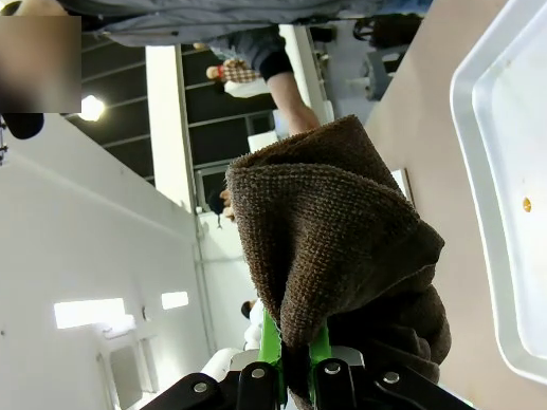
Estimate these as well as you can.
> Report the depth value at pixel <60, 264>.
1. 1.0 metres
2. 1.5 metres
3. 2.3 metres
4. 3.4 metres
3
> Quick one: depth of pixel <122, 203>?
1. 2.1 metres
2. 0.8 metres
3. 3.5 metres
4. 1.3 metres
3
> How far from the camera would you say the brown woven cloth at <333, 237> is? Round it.
0.1 metres
> How far does pixel <151, 277> sit from the brown woven cloth at <333, 237>?
1. 4.1 metres
2. 8.4 metres
1
> Give me the depth of pixel <151, 277>.
1. 6.8 metres
2. 3.9 metres
2
